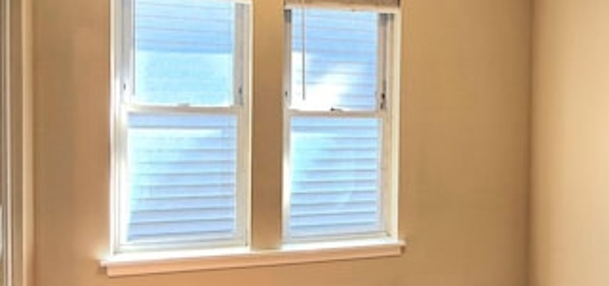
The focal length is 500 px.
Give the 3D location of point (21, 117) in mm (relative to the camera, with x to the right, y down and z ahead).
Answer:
(-1218, -115, 2325)

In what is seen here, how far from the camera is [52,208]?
2537 mm

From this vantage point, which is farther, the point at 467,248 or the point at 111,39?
the point at 467,248

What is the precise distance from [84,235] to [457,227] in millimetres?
2035

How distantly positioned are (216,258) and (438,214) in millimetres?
1299

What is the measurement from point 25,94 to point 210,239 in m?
1.11

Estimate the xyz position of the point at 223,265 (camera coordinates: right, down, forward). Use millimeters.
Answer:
(-408, 640, 2697)

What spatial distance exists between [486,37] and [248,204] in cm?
172

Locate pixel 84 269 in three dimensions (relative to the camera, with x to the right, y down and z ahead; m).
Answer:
(-1.05, 0.61, 2.58)

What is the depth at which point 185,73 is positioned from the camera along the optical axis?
2695 mm

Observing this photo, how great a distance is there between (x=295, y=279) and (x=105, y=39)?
157cm

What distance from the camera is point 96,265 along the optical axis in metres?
2.59

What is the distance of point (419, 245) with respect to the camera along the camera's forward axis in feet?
9.66

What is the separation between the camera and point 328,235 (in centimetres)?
293

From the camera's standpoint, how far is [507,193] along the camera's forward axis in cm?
304

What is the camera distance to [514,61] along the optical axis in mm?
2998

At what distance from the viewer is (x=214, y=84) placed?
2.72 m

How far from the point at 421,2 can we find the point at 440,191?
3.66 ft

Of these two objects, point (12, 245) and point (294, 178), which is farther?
point (294, 178)

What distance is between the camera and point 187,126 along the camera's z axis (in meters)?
2.71
